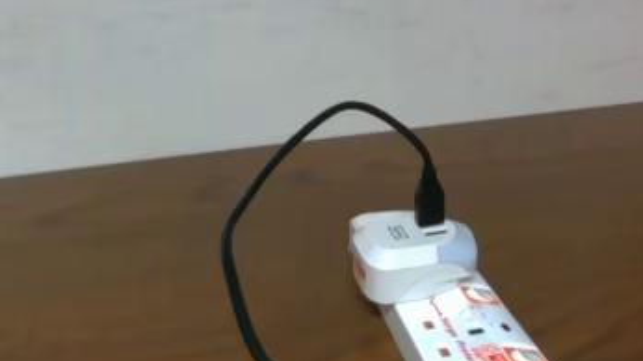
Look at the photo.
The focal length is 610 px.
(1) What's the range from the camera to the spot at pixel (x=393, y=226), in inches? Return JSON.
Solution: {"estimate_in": 14.2}
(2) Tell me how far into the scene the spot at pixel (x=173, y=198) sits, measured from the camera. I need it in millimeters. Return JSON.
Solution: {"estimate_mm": 534}
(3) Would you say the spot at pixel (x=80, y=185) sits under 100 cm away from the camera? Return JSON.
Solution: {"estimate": true}
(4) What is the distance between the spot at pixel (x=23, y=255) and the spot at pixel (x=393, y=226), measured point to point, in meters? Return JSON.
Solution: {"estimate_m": 0.296}
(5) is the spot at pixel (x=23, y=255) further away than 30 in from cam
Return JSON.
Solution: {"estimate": false}
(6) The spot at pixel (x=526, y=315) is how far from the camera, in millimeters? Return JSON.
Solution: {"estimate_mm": 380}
